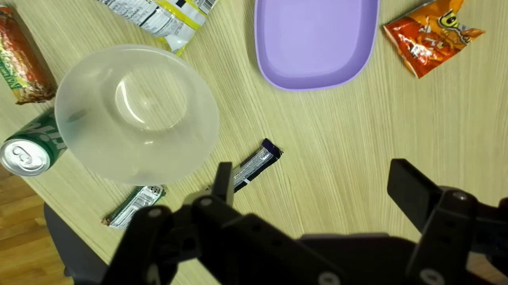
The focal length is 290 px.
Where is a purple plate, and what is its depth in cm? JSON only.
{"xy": [317, 81], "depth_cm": 47.5}
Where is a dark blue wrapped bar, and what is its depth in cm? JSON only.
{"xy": [257, 164], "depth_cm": 52.0}
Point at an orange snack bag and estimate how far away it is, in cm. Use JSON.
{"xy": [428, 37], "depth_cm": 44.7}
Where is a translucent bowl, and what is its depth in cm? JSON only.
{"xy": [137, 114], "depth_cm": 46.0}
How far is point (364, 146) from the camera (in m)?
0.57
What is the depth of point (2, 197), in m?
1.27
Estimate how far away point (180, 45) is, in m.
0.40
